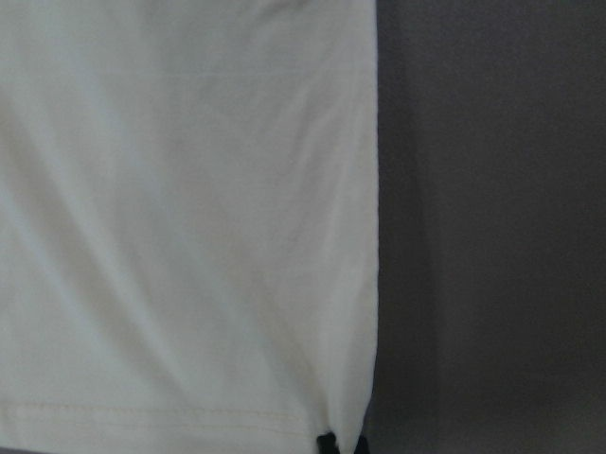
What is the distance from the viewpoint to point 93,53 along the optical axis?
0.148 metres

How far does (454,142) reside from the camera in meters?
0.137

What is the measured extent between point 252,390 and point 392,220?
0.079 meters

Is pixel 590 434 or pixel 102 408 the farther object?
pixel 102 408

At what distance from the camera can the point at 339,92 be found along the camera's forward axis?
139 mm

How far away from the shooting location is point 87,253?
0.518 feet

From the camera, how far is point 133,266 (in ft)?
0.512

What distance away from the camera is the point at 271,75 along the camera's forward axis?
0.462 ft

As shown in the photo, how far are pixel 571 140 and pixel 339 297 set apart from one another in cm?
8.7

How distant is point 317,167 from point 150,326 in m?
0.084

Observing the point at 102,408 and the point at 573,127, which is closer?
the point at 573,127

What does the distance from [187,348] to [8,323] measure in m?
0.073

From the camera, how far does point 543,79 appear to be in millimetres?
131

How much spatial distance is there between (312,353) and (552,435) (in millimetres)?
85

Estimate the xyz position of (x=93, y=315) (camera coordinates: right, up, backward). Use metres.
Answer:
(-0.078, -0.033, -0.161)

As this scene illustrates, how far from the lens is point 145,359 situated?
0.161 meters

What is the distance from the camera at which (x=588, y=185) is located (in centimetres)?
13.3

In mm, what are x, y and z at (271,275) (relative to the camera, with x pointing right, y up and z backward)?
(-11, -17, -151)

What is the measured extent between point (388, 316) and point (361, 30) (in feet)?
0.305

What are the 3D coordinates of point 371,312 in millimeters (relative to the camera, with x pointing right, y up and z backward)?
(23, -29, -147)
